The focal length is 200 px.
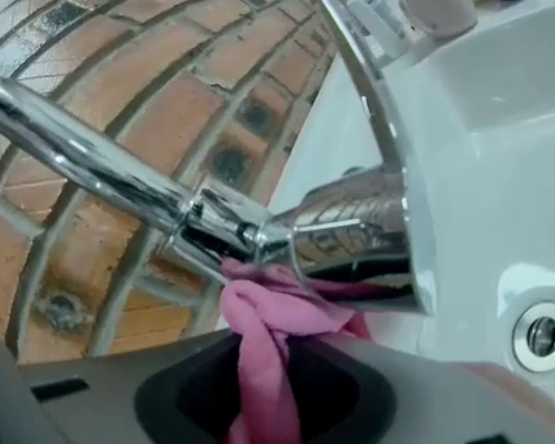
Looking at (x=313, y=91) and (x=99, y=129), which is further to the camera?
(x=313, y=91)

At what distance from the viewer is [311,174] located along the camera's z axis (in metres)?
0.188

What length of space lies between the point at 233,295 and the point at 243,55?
0.252 metres

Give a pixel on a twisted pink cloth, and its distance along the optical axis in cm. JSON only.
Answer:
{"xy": [290, 305], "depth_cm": 9.0}

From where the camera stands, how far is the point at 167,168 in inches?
5.31

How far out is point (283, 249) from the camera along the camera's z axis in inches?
3.41

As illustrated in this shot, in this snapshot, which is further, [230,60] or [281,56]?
[281,56]

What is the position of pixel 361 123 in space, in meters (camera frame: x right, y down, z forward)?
(0.094, -0.108, 0.196)

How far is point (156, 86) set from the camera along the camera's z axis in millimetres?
132

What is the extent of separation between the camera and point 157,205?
0.221 feet

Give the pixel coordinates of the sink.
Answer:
[543,157]

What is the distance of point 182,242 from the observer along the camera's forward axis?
0.302 feet

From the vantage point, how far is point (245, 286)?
3.74 inches

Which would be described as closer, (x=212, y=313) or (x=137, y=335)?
(x=137, y=335)

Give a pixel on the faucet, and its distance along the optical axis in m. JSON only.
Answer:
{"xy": [116, 175], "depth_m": 0.059}

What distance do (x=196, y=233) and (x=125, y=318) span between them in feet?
0.298

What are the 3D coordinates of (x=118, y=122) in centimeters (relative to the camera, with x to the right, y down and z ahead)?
(-11.9, -7.7, 11.5)

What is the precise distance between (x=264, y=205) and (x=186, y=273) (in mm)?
90

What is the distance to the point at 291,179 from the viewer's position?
193 mm

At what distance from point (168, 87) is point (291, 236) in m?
0.169
